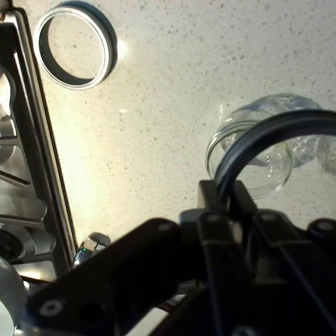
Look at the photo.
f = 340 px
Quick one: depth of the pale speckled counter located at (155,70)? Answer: 37.1 cm
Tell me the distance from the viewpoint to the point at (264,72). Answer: 35.1 cm
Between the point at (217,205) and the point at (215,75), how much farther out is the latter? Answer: 22.1 cm
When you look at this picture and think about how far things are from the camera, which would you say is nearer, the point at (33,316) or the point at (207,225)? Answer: the point at (33,316)
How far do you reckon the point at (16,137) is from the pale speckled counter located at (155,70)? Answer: 18.2 cm
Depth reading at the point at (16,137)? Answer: 40.1 cm
